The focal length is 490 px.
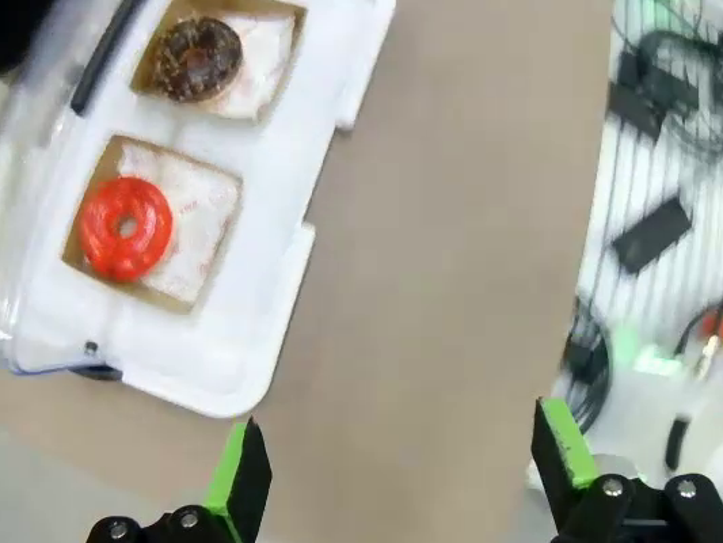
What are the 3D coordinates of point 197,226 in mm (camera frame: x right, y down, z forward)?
(-147, -41, 424)

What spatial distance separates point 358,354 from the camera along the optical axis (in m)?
0.43

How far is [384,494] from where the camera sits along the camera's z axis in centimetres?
42.0

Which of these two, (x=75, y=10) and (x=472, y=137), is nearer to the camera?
(x=75, y=10)

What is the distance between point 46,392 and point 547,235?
51.3cm

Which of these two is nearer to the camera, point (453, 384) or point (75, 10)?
point (75, 10)

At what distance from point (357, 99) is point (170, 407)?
327 millimetres

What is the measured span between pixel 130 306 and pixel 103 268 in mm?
46

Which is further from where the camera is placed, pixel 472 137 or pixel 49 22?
pixel 472 137

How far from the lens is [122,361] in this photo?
1.306 ft

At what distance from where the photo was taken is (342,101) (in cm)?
42.3

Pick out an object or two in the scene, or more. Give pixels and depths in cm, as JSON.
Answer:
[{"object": "red donut", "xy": [126, 227], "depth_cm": 40.4}]

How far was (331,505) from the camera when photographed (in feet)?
1.37

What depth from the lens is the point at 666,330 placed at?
57.6 centimetres

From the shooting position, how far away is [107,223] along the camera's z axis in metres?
0.39

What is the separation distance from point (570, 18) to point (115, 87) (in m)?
0.50

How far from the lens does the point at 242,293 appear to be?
42.0 centimetres

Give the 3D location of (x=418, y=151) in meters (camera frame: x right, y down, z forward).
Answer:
(0.053, -0.111, 0.445)
